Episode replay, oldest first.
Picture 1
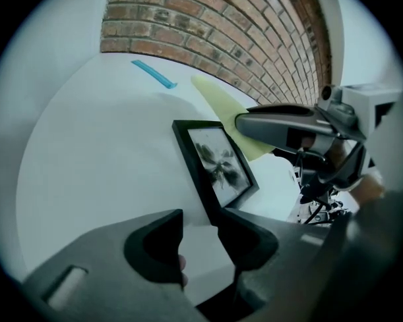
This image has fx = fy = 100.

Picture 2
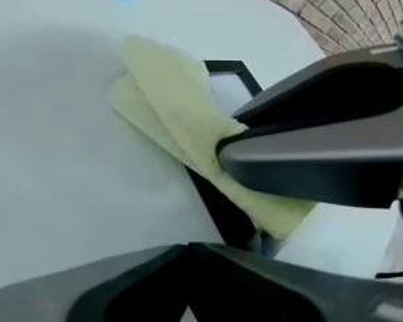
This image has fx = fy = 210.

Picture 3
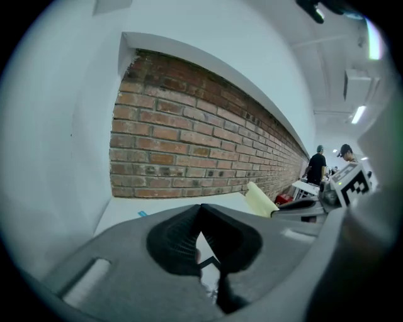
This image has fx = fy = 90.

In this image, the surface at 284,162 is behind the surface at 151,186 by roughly 636 millimetres.
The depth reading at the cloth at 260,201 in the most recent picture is 182 millimetres.
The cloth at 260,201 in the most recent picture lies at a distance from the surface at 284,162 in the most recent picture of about 1342 millimetres.
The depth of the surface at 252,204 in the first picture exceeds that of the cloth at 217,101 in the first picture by 39 millimetres.
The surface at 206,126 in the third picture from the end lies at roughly 167 millimetres from the camera.
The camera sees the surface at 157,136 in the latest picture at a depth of 385 millimetres.
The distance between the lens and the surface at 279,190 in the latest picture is 1202 millimetres.
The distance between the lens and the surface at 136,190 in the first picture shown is 90 millimetres.
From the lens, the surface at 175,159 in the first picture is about 125 millimetres away.
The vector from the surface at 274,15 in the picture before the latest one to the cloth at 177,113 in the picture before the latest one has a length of 464 millimetres.
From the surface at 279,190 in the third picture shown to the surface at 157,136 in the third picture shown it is 1759 millimetres.
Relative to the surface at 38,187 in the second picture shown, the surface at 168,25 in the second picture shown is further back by 103 millimetres.
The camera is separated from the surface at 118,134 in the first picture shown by 100 millimetres.
